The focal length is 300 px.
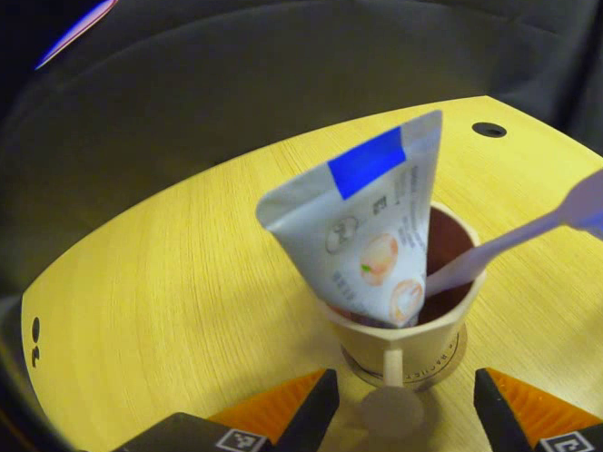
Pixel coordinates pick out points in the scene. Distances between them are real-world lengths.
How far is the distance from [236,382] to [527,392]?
0.18m

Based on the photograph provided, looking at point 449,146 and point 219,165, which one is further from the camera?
point 219,165

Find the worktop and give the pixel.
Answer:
(149, 295)

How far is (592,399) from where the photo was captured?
0.09 metres

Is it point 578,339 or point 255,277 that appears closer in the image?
point 578,339

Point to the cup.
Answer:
(405, 340)

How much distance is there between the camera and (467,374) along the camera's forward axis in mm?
143

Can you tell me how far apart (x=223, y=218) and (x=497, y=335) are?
290 mm

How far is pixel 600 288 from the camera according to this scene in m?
0.14

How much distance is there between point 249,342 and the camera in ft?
0.67

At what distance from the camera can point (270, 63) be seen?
1.007ft

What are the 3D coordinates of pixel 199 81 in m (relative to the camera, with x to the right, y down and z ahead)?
(-0.141, -0.189, 0.294)

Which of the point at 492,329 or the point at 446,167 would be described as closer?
the point at 492,329

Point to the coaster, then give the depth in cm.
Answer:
(447, 366), 15.2 cm

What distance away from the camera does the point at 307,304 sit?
216 mm

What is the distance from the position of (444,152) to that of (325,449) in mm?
368

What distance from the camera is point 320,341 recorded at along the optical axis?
191mm

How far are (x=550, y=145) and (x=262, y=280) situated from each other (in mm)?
441

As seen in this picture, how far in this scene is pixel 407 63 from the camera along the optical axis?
355mm

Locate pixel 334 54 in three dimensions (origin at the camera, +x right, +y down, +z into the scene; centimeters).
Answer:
(1.8, -25.2, 31.8)
